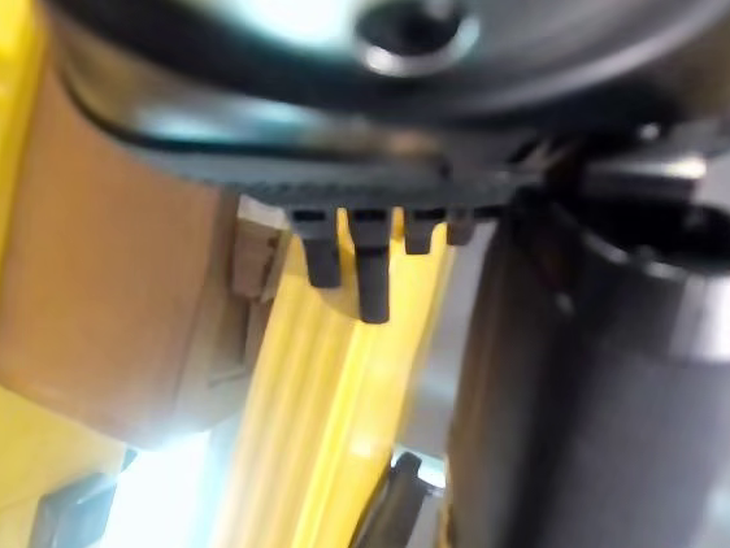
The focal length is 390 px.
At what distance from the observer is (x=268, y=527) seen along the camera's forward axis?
16.8 cm

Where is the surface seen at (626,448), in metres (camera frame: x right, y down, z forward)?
(0.032, 0.021, 0.046)

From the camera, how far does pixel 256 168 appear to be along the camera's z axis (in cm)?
5.7

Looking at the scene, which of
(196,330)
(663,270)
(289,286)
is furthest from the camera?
(196,330)

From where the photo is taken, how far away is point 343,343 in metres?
0.162

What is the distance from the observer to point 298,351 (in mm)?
160

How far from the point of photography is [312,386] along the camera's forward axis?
16.2cm

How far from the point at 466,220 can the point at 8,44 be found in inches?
24.20

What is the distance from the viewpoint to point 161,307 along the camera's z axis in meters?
0.445

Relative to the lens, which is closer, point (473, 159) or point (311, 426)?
point (473, 159)

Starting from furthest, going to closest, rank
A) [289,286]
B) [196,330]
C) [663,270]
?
1. [196,330]
2. [289,286]
3. [663,270]

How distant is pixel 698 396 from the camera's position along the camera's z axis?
0.139 feet

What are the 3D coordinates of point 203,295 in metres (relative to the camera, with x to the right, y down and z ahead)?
(-0.171, 0.024, 0.429)

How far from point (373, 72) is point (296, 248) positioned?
0.116 m

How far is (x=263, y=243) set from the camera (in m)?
0.424

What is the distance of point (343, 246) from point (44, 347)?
52.1cm

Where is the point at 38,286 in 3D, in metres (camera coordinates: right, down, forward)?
(-0.386, 0.015, 0.490)

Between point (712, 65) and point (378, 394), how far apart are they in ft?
0.863

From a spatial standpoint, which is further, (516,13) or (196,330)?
(196,330)

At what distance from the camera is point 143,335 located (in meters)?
0.455

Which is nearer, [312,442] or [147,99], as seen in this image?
[147,99]

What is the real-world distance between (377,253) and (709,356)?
10.1 centimetres

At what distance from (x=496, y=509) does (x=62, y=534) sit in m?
0.952
